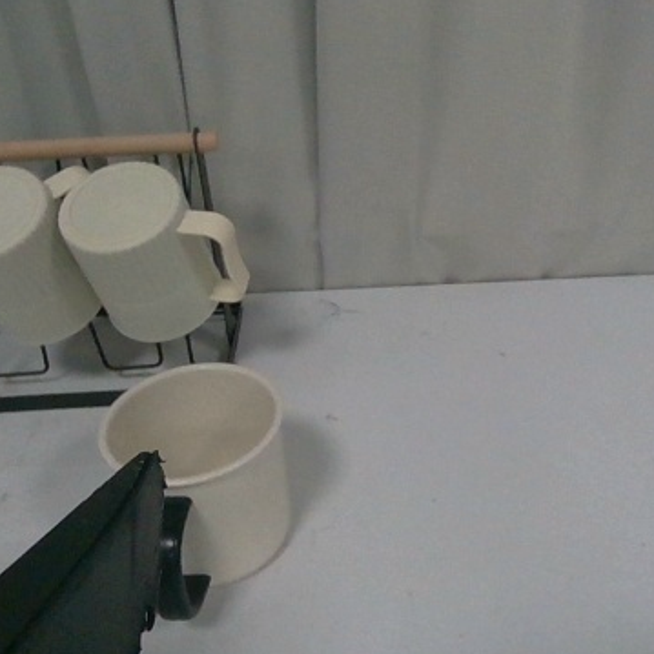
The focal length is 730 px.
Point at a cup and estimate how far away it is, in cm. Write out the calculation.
Pixel: (208, 416)
Opposite edges: (155, 376), (278, 549)
Size in pixels = √((278 − 155)² + (549 − 376)²) = 212 px
Real size ≈ 11.9 cm
Distance from the camera = focal length × real size ÷ size in pixels = 730 × 11.9 ÷ 212 = 41.0 cm
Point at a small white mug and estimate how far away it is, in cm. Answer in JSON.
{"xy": [130, 228], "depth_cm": 42.5}
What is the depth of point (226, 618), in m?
0.373
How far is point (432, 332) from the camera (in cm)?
59.7
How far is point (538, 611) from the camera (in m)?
0.372
